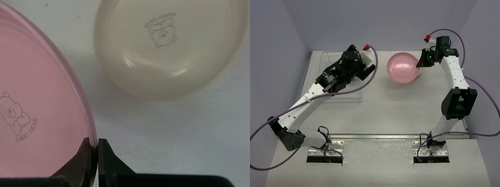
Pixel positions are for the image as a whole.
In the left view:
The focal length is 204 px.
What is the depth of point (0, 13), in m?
0.140
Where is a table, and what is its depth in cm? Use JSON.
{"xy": [181, 138], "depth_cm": 32.7}
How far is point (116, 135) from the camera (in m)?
0.363
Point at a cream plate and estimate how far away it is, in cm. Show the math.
Pixel: (170, 38)
Endpoints: (95, 43), (241, 43)
Apparent span = 241 − 95 = 146 px
Physical span ≈ 20.2 cm
Distance from the camera = focal length × physical span ÷ apparent span = 204 × 20.2 ÷ 146 = 28.2 cm
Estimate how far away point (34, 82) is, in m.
0.160
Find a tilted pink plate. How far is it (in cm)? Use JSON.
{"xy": [6, 89], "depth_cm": 17.5}
